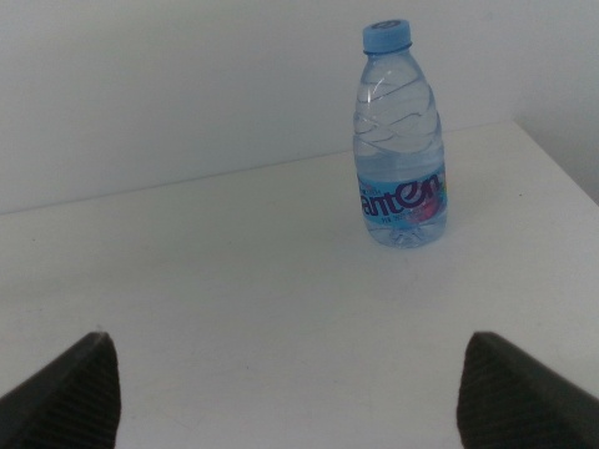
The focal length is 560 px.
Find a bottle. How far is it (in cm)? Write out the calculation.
Location: (399, 150)
Edges: (353, 140), (441, 128)
Size in the image = √((441 − 353)² + (140 − 128)²) = 89 px
Real size ≈ 6.2 cm
Distance = focal length × real size / size in the image = 560 × 6.2 / 89 = 39.0 cm
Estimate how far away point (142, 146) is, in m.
0.64
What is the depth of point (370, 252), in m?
0.45
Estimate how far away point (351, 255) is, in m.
0.45
